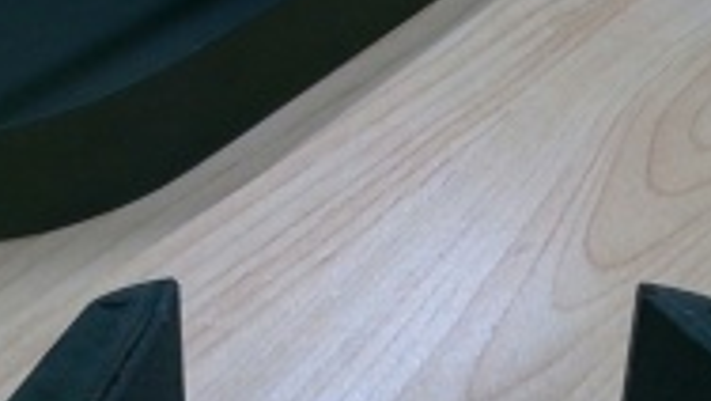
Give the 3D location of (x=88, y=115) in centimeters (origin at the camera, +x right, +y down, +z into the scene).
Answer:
(-5.8, -1.8, 17.9)

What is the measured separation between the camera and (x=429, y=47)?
24.1 cm

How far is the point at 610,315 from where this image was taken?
17.1 centimetres

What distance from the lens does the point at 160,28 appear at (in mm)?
247

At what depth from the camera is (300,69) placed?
0.222 m

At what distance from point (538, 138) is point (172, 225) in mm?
93

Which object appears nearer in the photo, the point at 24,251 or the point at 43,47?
the point at 24,251

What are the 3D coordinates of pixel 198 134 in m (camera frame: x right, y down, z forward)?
(-0.038, -0.016, 0.201)

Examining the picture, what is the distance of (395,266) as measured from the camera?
0.181 meters

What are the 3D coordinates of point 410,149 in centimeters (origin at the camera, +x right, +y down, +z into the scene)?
(1.3, -1.2, 20.9)

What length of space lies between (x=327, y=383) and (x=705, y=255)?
0.089m

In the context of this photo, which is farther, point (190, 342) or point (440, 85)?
point (440, 85)

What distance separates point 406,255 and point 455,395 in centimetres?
3.8

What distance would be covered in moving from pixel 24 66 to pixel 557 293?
16.0cm

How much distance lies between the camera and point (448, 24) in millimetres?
249

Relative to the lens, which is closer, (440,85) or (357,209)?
(357,209)

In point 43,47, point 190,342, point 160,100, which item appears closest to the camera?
point 190,342

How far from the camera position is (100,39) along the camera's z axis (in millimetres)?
243

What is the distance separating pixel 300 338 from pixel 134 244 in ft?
0.158

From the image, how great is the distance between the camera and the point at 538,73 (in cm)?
23.1

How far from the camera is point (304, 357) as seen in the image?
16.4cm

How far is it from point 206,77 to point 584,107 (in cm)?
9.8

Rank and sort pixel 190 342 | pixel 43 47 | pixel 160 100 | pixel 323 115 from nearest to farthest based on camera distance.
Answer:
pixel 190 342 < pixel 160 100 < pixel 323 115 < pixel 43 47
